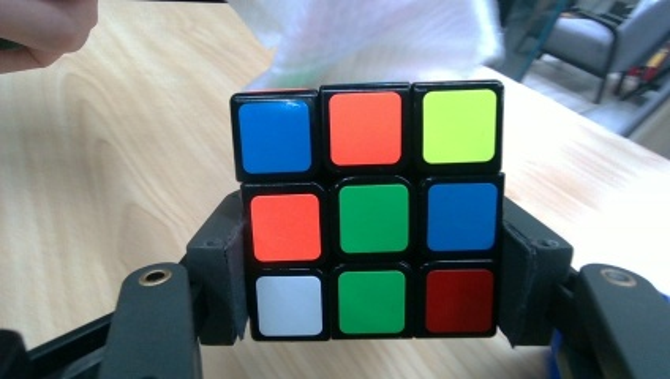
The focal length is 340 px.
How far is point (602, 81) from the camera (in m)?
2.601
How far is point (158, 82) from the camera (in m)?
0.263
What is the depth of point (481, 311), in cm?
8.2
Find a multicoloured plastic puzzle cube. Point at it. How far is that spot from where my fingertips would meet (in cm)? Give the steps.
Where the fingertips would meet: pixel (360, 209), depth ≈ 11.2 cm
Multicoloured plastic puzzle cube: pixel (368, 160), depth ≈ 7.7 cm
Ahead = object depth − fingertip depth = 7.7 − 11.2 = -3.5 cm
Right of the fingertips ≈ -0.1 cm
Down from the fingertips ≈ -1.3 cm
Distance = √(ahead² + right² + down²) = √((-3.5)² + (-0.1)² + (-1.3)²) = 3.7 cm
